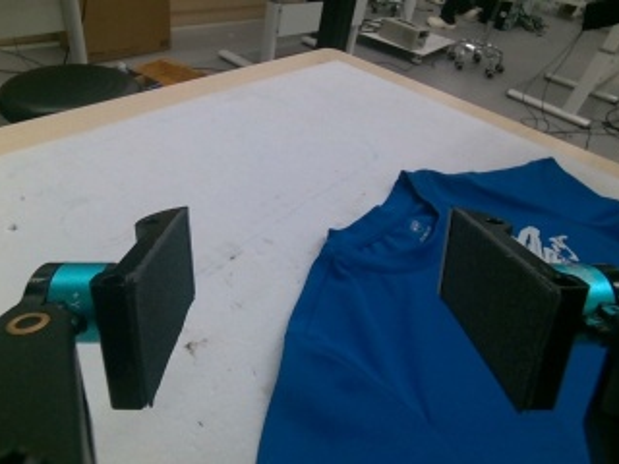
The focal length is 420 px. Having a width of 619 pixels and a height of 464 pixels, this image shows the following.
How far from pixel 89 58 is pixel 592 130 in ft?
8.870

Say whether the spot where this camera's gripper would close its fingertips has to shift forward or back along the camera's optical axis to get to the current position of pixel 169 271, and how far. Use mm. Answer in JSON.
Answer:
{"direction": "back", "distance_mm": 24}

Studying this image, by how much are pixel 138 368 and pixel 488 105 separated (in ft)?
8.755

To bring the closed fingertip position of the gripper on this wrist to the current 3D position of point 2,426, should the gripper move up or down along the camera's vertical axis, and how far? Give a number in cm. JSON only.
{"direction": "down", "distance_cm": 2.1}

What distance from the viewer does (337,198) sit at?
37.0 centimetres

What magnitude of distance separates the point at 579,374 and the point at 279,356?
0.186m

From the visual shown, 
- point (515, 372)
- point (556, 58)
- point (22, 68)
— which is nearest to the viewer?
point (515, 372)

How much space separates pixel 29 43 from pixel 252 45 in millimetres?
1186

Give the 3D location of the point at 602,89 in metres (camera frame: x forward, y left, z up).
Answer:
(2.977, -1.985, 0.967)

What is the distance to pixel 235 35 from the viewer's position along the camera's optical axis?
2612mm

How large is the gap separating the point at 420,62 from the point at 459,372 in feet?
9.431

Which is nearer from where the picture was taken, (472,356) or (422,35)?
(472,356)

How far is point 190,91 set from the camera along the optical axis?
48.3 cm

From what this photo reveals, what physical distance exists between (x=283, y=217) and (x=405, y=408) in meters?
0.167

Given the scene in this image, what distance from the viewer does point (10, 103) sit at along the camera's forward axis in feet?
2.726

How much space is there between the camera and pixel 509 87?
2.700 m

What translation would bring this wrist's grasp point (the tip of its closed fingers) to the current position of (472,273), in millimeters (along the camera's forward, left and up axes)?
(-16, -34, -7)

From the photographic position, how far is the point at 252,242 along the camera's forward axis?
1.002ft

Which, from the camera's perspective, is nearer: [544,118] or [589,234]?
[589,234]

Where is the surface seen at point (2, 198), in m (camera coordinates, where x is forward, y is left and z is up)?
(0.291, 0.225, 0.025)

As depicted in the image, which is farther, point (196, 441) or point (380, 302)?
point (380, 302)

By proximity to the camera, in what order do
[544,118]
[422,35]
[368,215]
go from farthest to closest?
[422,35] > [544,118] > [368,215]

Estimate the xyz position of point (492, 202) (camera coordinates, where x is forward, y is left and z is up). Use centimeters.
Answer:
(39.8, -16.7, 2.8)

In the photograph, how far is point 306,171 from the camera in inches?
15.47

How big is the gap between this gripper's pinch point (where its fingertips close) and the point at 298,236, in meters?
0.209

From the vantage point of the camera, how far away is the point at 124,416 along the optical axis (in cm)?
19.6

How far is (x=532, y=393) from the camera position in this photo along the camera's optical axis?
0.077 meters
